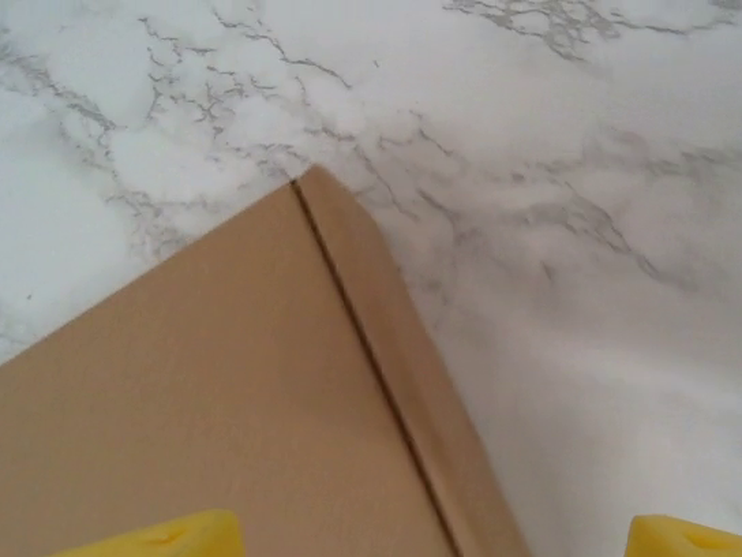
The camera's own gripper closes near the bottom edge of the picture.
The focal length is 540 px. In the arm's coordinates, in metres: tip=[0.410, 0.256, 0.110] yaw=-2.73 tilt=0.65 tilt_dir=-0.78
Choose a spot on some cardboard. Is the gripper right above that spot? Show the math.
Cardboard: pixel (262, 378)
Going straight down, the gripper lands at: (507, 486)
Error right in the image ≈ -0.063 m
Error up in the image ≈ 0.033 m
Image right, in the arm's axes = (cos(yaw), sin(yaw)) = (cos(-2.73), sin(-2.73)) = (-0.916, -0.400)
Image up, in the arm's axes = (-sin(yaw), cos(yaw)) = (0.400, -0.916)
Move = error right * image right + error up * image up = -0.063 * (-0.916, -0.400) + 0.033 * (0.400, -0.916) = (0.071, -0.005) m
New position = tip + move = (0.410, 0.256) + (0.071, -0.005) = (0.481, 0.251) m
Length of the move = sqrt(0.071^2 + (-0.005)^2) = 0.071 m
Lined up (within 0.02 m)? 0.071 >= 0.02, so no
